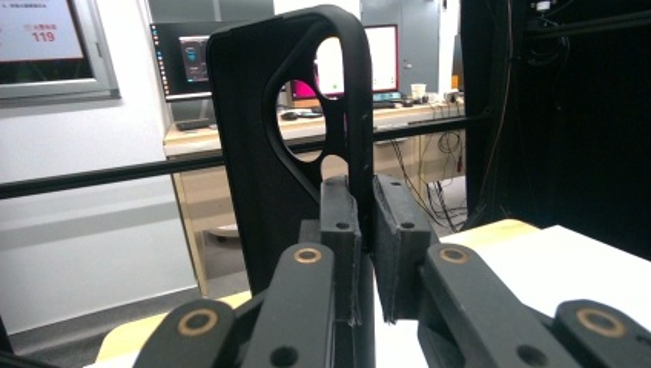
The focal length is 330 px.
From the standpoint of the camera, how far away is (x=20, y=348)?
1287mm

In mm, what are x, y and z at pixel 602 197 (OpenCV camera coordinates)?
(1068, 53, 1277)

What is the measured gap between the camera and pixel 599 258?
0.54 meters

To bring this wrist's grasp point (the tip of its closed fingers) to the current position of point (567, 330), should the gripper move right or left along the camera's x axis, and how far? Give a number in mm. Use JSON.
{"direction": "right", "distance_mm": 30}

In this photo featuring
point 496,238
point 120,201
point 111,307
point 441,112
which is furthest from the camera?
point 441,112

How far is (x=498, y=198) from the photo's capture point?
153.7 cm

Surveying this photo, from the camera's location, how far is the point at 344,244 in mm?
79

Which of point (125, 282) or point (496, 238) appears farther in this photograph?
point (125, 282)

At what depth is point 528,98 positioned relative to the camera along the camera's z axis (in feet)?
4.63

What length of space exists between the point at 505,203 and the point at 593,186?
0.34 m

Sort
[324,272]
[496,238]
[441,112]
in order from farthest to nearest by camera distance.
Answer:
[441,112] > [496,238] > [324,272]

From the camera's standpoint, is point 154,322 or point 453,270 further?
point 154,322

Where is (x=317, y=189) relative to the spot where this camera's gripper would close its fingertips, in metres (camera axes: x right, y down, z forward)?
(-0.013, -0.005, 0.023)

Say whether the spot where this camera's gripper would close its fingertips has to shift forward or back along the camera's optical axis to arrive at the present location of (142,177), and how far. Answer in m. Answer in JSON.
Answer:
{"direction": "forward", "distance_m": 0.913}

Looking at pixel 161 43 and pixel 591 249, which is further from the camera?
pixel 161 43

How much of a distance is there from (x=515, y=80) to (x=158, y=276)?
1723mm

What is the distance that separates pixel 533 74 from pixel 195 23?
153.7 cm

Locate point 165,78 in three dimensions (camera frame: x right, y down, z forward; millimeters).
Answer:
(-781, -506, 1601)

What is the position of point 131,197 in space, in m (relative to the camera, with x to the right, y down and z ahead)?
(-0.767, 0.053, 1.300)

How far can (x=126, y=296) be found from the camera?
139.9 cm

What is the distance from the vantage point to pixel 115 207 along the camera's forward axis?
1291 mm

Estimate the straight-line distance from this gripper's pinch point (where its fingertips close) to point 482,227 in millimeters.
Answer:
682

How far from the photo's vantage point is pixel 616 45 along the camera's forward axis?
44.37 inches

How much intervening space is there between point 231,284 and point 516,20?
1.69 meters

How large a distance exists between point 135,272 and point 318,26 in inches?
61.57

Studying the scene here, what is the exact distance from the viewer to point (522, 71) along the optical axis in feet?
4.54

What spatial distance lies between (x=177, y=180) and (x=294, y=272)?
1438 millimetres
